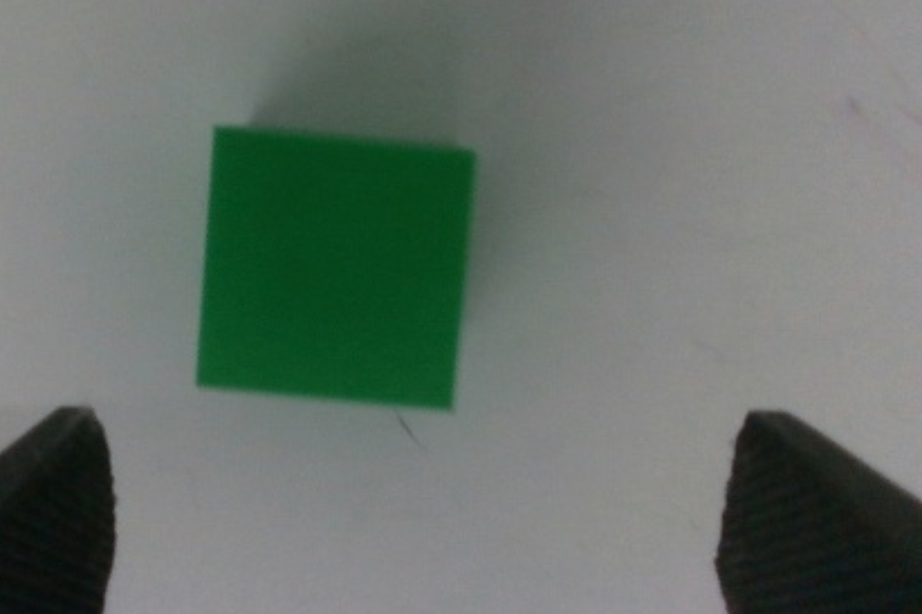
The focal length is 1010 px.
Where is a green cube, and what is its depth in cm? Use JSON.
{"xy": [335, 256], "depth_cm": 18.6}
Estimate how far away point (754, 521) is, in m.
0.11
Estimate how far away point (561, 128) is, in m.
0.23
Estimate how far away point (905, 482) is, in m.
0.24
